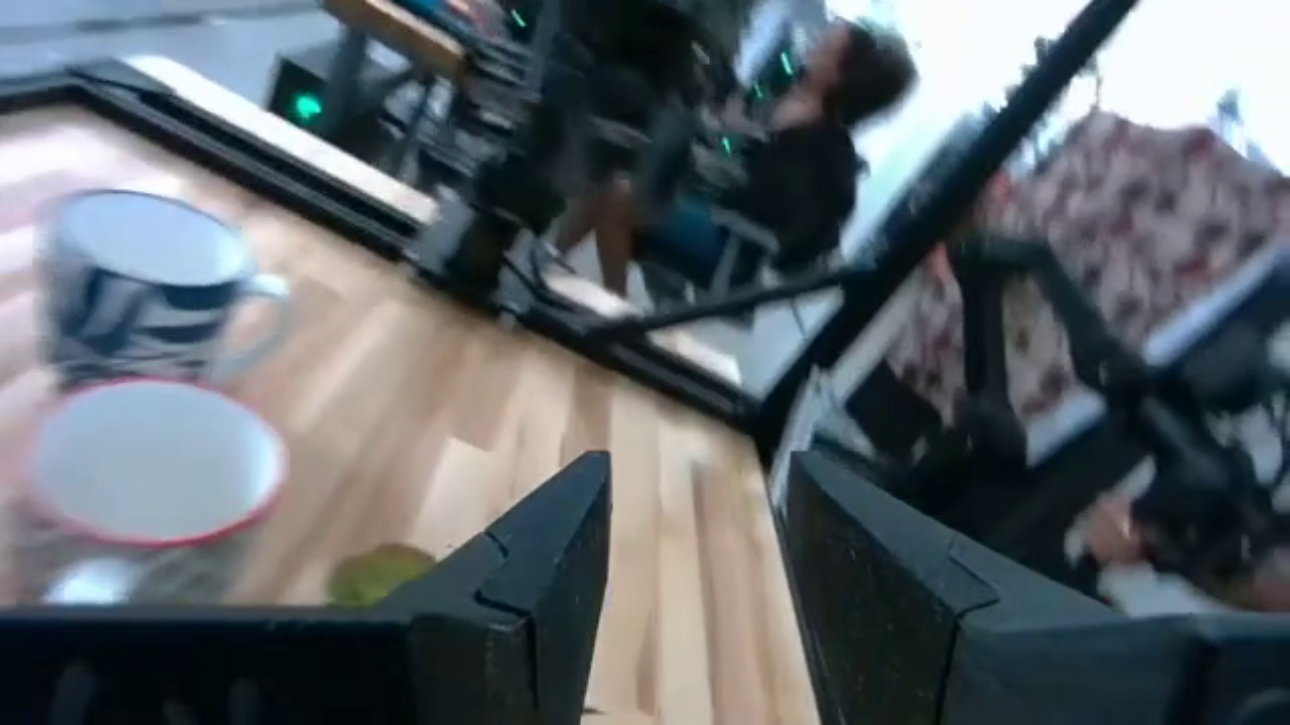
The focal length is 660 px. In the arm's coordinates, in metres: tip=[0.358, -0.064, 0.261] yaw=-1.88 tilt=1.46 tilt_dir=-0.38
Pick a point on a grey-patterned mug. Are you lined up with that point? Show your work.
Grey-patterned mug: at (150, 274)
Going straight down, the gripper lands: below the image
Offset right in the image ≈ -0.198 m
Offset up in the image ≈ 0.205 m
Image right, in the arm's axes = (cos(yaw), sin(yaw)) = (cos(-1.88), sin(-1.88)) = (-0.304, -0.953)
Image up, in the arm's axes = (-sin(yaw), cos(yaw)) = (0.953, -0.304)
Move = offset right × image right + offset up × image up = -0.198 × (-0.304, -0.953) + 0.205 × (0.953, -0.304) = (0.256, 0.126) m
Target = tip + move = (0.358, -0.064) + (0.256, 0.126) = (0.614, 0.062) m
Distance to move = √(0.256² + 0.126²) = 0.285 m
Lined up (within 0.02 m)? 0.285 ≥ 0.02, so no
